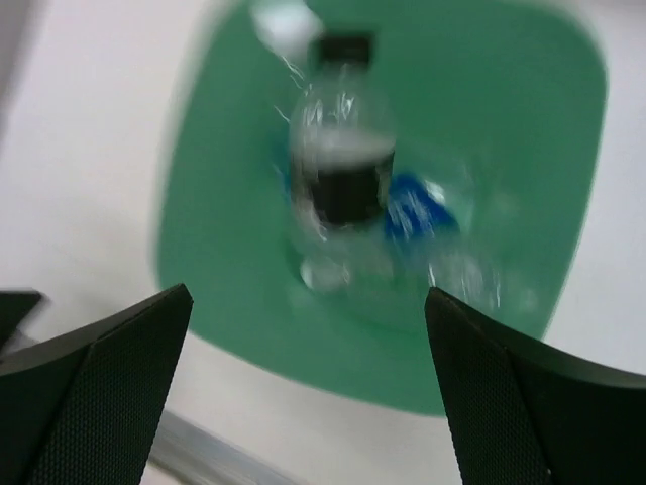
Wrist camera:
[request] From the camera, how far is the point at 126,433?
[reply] 10.3 cm
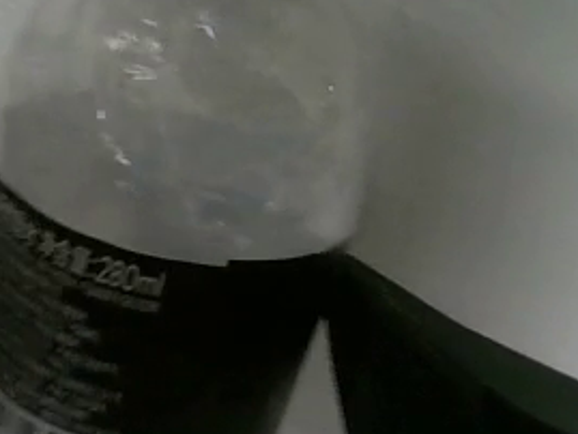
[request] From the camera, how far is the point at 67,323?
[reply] 11.1 cm
